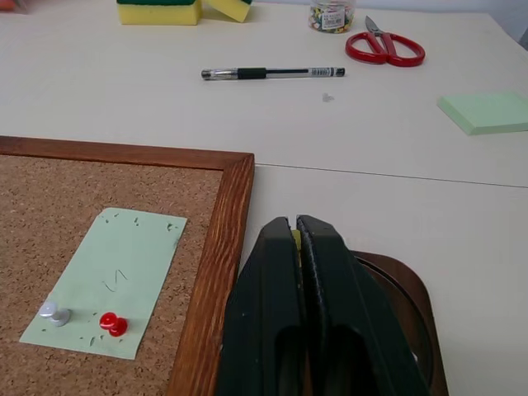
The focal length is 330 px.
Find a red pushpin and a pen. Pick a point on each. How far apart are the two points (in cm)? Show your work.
Red pushpin: pixel (116, 325), depth ~ 13.6 cm
Pen: pixel (250, 73), depth ~ 32.6 cm
Gap across the image ~ 18.6 cm
Depth gap = 32.6 - 13.6 = 19.0 cm
Total distance = sqrt(gap across the image**2 + depth gap**2) = sqrt(18.6**2 + 19.0**2) = 26.6 cm
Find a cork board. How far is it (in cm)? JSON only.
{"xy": [52, 197], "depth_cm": 19.1}
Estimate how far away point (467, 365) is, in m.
0.138
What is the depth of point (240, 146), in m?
0.248
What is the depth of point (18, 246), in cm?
16.7
